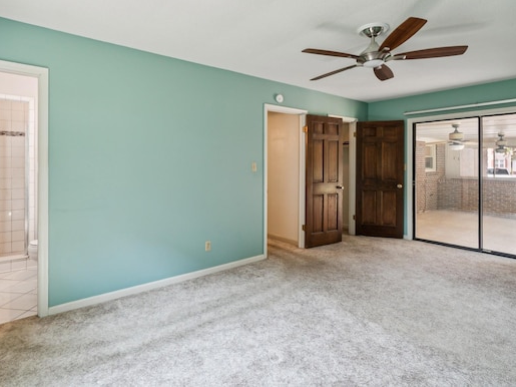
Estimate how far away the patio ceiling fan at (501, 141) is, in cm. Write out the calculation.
Endpoints: (500, 132), (500, 153)
Actual size ~ 34.7 cm
Apparent size = 153 - 132 = 21 px
Focal length ~ 290 px
Depth = focal length * actual size / apparent size = 290 * 34.7 / 21 = 479.2 cm
